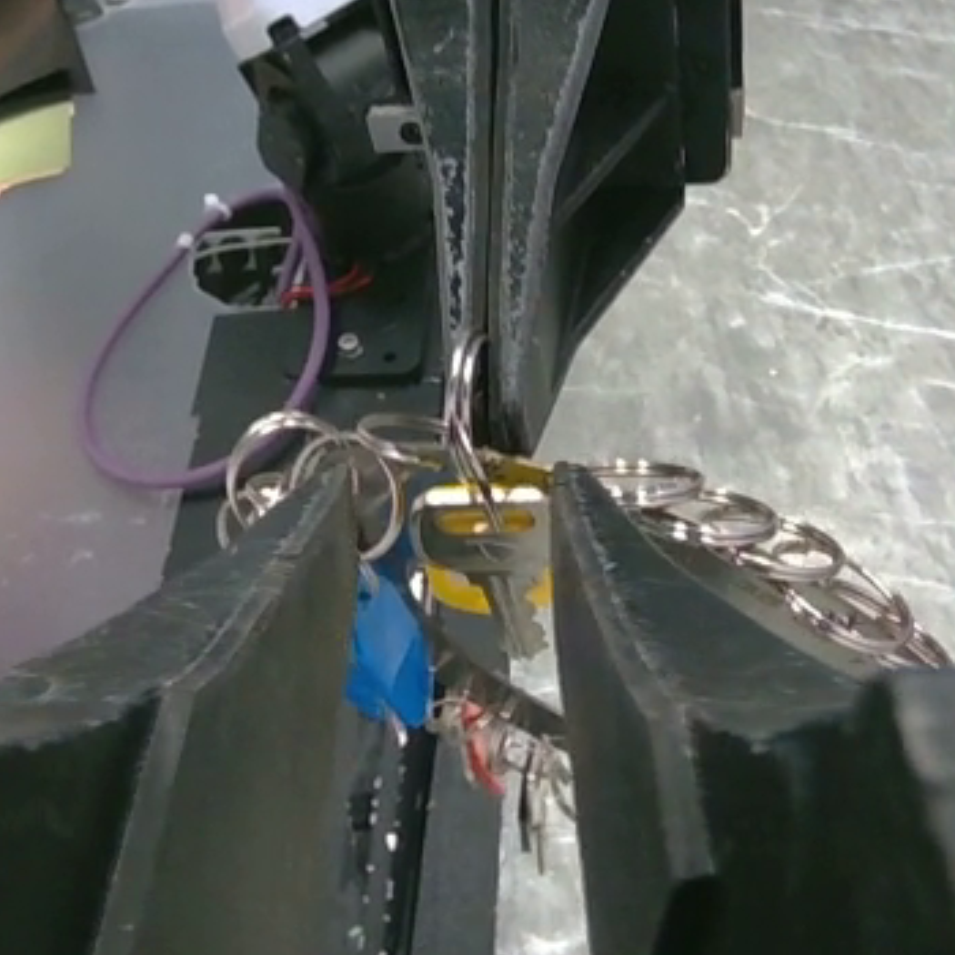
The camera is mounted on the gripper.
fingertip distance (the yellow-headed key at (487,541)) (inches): 0.9
